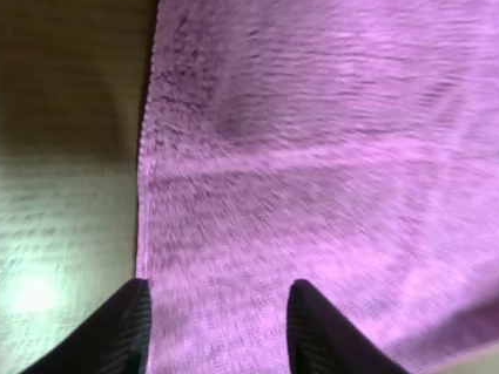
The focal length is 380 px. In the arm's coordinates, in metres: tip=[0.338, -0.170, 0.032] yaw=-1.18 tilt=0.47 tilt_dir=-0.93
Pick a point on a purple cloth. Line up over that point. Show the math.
Purple cloth: pixel (365, 150)
Spot straight below the gripper: (158, 223)
Error right in the image ~ 0.092 m
Error up in the image ~ 0.015 m
Image right, in the arm's axes = (cos(yaw), sin(yaw)) = (cos(-1.18), sin(-1.18)) = (0.381, -0.925)
Image up, in the arm's axes = (-sin(yaw), cos(yaw)) = (0.925, 0.381)
Move = error right * image right + error up * image up = 0.092 * (0.381, -0.925) + 0.015 * (0.925, 0.381) = (0.049, -0.079) m
Target = tip + move = (0.338, -0.170) + (0.049, -0.079) = (0.387, -0.249) m
Length of the move = sqrt(0.049**2 + (-0.079)**2) = 0.093 m
Lined up already (within 0.02 m)? 0.093 >= 0.02, so no
